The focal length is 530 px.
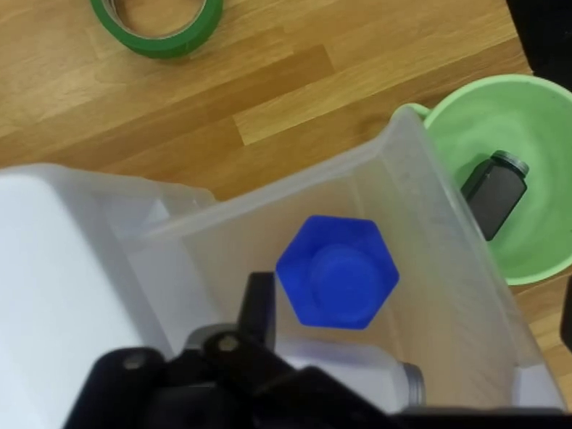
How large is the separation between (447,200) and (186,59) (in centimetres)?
34.5

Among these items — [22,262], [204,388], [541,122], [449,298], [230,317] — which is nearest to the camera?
[204,388]

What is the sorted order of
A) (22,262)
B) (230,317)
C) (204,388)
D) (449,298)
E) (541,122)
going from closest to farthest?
1. (204,388)
2. (22,262)
3. (449,298)
4. (230,317)
5. (541,122)

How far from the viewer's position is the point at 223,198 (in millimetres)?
451

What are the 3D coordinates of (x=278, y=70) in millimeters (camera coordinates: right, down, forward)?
(-6, -120, 447)

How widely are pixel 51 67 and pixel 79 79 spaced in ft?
0.08

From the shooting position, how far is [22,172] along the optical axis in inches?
5.44

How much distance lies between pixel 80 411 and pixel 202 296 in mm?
125

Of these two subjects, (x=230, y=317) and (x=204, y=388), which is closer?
(x=204, y=388)

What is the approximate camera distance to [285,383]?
94mm

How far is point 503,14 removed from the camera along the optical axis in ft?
1.45

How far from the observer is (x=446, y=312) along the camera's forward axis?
19.5cm

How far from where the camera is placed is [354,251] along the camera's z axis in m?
0.16

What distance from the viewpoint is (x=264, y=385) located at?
9.6 cm

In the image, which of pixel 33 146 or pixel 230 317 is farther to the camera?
pixel 33 146

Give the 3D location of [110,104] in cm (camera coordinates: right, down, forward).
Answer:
(-14.3, -9.0, 45.1)

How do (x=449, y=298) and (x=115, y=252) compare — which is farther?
(x=449, y=298)

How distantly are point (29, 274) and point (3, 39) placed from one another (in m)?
0.39

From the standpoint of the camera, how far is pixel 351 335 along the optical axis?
0.22m

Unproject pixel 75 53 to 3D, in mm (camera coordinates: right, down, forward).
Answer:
(-171, -131, 451)

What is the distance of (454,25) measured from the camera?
442 millimetres

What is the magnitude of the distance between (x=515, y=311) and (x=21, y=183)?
0.460 feet

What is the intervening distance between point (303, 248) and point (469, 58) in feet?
1.05
